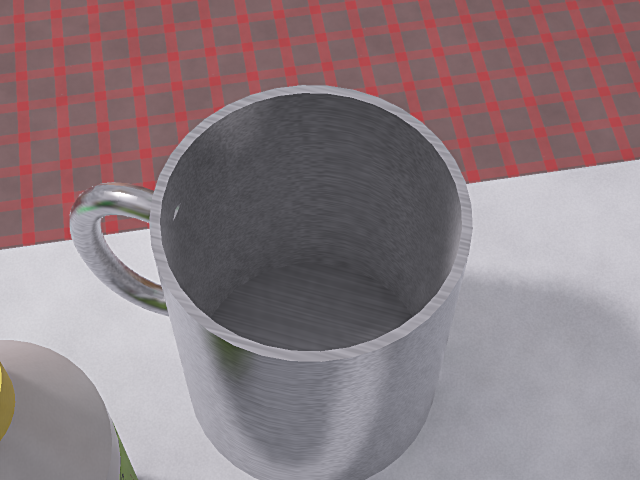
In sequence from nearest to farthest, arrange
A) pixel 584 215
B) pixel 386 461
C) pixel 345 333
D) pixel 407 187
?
pixel 407 187
pixel 386 461
pixel 345 333
pixel 584 215

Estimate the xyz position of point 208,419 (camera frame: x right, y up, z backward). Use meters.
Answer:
(-0.037, -0.060, -0.370)

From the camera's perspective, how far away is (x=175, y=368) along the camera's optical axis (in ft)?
1.340

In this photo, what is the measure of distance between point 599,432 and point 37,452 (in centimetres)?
21.3

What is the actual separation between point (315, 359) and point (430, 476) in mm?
117

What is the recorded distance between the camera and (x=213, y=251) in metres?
0.384

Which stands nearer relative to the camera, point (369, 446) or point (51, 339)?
point (369, 446)

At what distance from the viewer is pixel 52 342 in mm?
413

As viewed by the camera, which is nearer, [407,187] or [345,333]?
[407,187]

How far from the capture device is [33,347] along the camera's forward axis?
11.70 inches

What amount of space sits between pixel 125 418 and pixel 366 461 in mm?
90

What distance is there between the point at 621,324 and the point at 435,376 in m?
0.096

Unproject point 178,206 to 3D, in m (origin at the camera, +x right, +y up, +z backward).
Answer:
(-0.043, 0.010, -0.335)

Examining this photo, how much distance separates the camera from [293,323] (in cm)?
41.3

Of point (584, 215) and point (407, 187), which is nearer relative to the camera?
point (407, 187)

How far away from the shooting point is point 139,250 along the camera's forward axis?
0.433 metres

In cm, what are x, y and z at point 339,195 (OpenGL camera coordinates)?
(0.7, 1.5, -38.2)

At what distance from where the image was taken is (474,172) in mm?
1485

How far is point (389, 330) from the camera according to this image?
0.412 m

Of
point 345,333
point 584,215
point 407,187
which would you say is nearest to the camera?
point 407,187

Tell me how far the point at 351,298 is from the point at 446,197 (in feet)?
0.321

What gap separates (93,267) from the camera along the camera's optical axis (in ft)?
1.229

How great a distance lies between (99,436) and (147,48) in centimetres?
135.8
